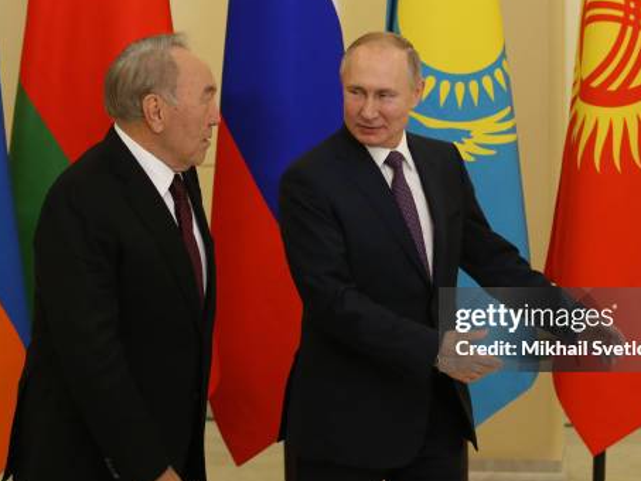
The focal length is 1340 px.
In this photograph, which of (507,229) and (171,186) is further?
(507,229)

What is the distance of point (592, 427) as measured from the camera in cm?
359

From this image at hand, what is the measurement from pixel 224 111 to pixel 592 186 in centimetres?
102

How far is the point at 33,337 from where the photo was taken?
241cm

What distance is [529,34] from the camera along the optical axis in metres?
4.48

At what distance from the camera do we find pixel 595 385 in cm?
359

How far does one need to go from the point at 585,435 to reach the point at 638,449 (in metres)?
1.83

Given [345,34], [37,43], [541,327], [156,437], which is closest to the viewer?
[156,437]

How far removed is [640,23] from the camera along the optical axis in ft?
11.6

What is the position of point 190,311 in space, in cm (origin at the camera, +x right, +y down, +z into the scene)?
(-23, 13, 239)

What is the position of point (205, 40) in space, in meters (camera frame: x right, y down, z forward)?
(-0.43, -0.76, 5.06)

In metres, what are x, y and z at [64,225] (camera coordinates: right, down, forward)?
(-0.43, -0.03, 2.29)

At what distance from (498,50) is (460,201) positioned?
1.13m

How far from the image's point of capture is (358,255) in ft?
8.20

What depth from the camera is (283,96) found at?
3.54m

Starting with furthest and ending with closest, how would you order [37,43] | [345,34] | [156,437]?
[345,34]
[37,43]
[156,437]

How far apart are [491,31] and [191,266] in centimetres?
158

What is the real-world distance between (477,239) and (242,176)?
3.32 feet

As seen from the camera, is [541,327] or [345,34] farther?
[345,34]

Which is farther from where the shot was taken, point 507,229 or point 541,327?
point 507,229

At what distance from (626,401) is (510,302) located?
968mm

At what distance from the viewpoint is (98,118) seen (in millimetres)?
3378

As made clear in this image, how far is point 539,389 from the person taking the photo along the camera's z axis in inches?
180
